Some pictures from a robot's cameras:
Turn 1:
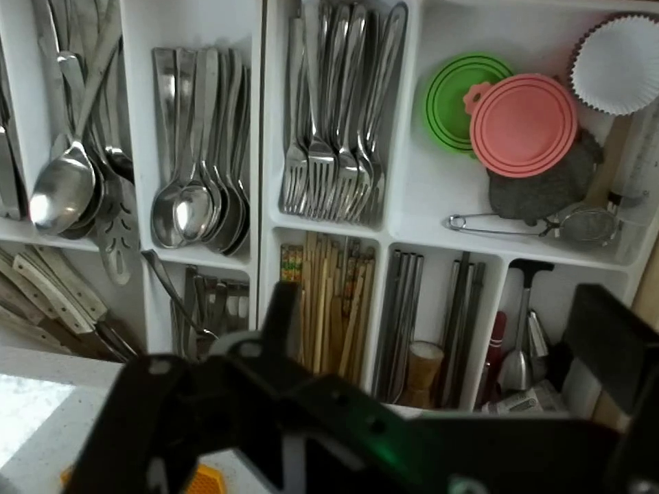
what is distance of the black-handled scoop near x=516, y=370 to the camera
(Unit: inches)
21.2 inches
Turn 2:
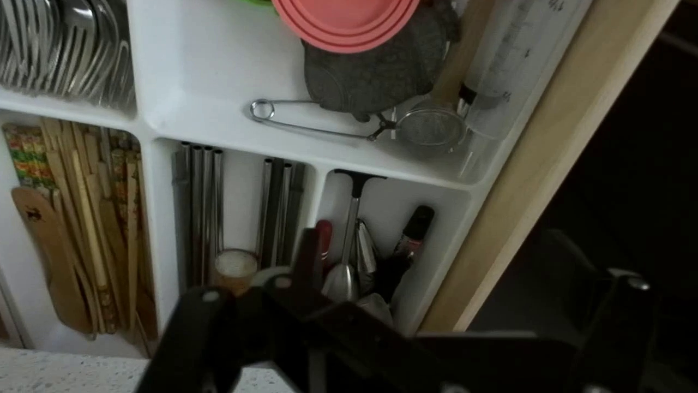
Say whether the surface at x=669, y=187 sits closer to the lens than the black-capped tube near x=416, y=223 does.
no
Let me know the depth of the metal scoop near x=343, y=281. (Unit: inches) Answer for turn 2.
14.5 inches
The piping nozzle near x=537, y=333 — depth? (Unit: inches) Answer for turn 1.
20.8 inches
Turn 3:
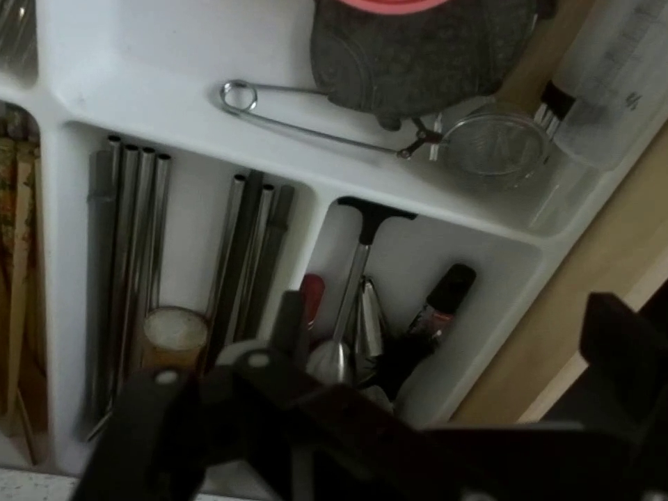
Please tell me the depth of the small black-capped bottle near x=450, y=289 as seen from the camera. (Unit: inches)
11.9 inches
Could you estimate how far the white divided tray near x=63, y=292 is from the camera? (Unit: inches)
11.1 inches
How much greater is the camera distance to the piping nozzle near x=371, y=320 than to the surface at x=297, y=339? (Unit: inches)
7.2 inches
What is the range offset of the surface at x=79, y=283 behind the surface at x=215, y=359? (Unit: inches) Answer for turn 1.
19.9 inches
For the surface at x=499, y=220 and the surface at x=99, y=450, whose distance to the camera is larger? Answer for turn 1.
the surface at x=499, y=220
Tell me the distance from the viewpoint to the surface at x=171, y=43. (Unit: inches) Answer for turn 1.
19.0 inches
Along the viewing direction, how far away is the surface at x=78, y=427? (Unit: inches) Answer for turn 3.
14.6 inches
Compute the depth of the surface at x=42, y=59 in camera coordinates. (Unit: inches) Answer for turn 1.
20.6 inches
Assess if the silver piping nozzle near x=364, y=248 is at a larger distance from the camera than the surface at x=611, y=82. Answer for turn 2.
yes
